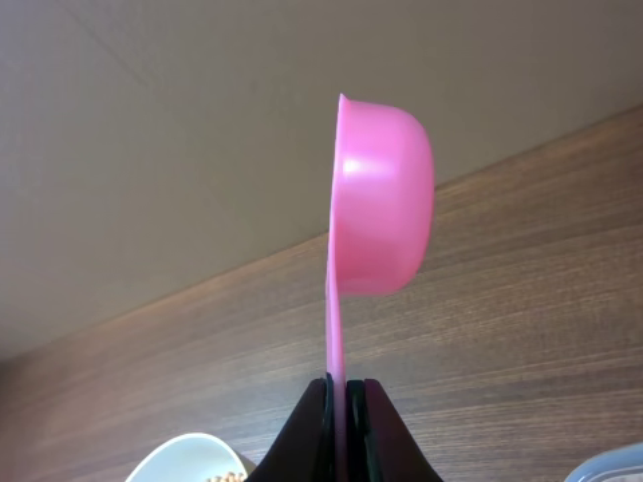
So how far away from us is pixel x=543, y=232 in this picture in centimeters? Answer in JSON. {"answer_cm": 36.5}
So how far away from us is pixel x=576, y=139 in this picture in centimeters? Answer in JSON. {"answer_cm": 39.4}
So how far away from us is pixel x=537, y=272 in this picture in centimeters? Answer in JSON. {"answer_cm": 34.8}
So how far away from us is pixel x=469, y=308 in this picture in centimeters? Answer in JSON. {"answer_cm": 36.7}
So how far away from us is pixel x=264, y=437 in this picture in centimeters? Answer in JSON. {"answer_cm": 42.4}
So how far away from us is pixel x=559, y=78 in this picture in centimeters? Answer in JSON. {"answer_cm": 35.9}
